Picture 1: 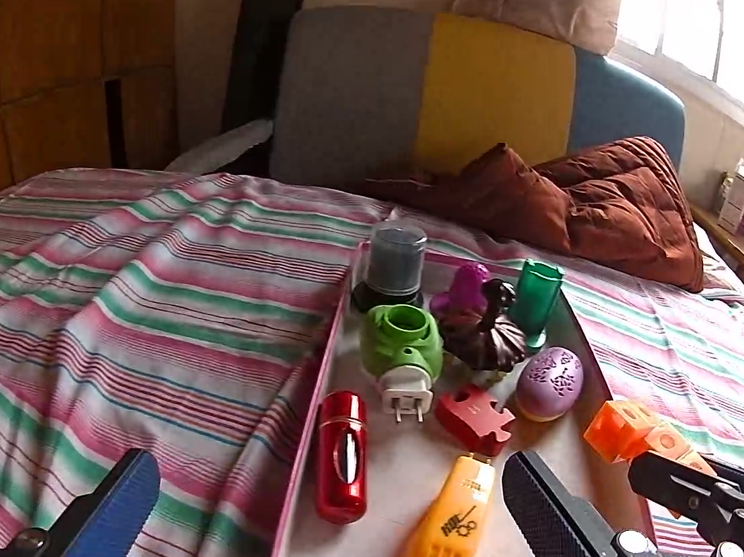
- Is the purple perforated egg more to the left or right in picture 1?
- right
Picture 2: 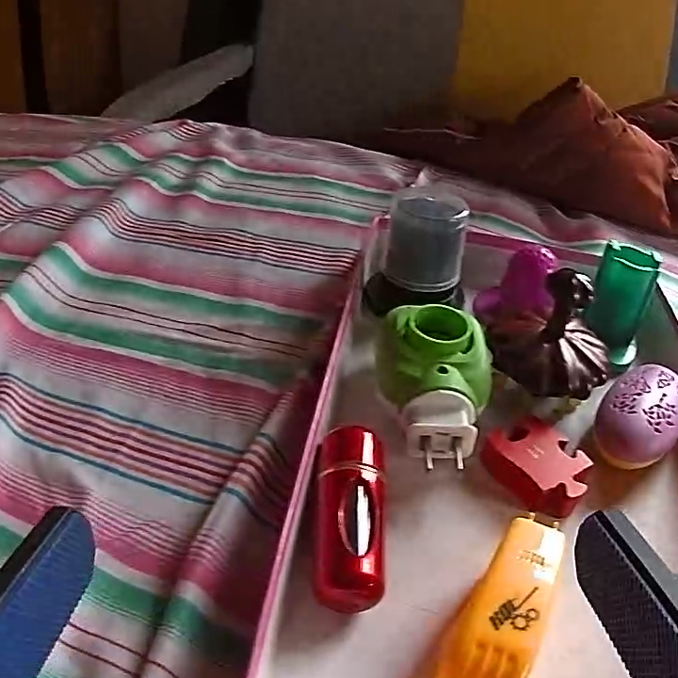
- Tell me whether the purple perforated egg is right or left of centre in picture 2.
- right
